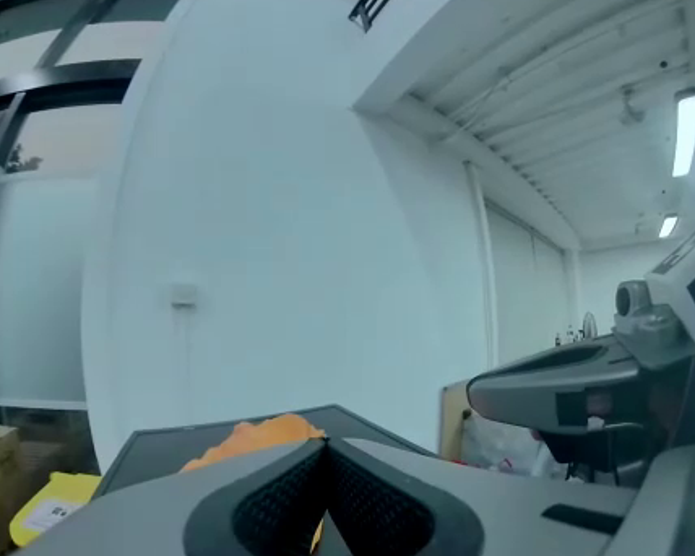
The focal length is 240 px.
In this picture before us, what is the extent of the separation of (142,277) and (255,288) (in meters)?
0.43

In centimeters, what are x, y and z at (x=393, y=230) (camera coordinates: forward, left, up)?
(136.5, -25.6, 26.7)

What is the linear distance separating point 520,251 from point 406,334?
233.1 cm

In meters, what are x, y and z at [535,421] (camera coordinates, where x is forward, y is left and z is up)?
(0.095, -0.097, -0.068)

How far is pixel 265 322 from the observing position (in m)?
0.93

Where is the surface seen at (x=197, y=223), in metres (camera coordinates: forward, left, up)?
(0.858, 0.575, 0.227)

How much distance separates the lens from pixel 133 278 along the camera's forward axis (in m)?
0.70

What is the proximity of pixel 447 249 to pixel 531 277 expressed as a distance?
2055mm

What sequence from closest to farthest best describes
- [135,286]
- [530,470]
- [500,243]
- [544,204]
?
[135,286] < [530,470] < [500,243] < [544,204]

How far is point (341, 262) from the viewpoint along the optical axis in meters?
1.16

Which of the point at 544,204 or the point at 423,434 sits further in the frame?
the point at 544,204

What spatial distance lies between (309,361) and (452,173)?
177.6 centimetres

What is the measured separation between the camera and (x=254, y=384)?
855 millimetres

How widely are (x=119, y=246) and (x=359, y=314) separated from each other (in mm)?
1046

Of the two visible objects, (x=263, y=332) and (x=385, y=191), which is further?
(x=385, y=191)

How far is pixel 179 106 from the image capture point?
0.88 meters

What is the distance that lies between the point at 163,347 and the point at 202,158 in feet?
2.55

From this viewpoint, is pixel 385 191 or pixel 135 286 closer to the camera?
pixel 135 286

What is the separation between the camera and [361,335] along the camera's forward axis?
113.9 cm

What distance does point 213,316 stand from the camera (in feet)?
2.73

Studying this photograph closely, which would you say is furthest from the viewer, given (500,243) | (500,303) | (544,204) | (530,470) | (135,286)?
(544,204)

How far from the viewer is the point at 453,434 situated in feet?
4.48

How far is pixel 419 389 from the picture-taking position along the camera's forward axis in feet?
4.20
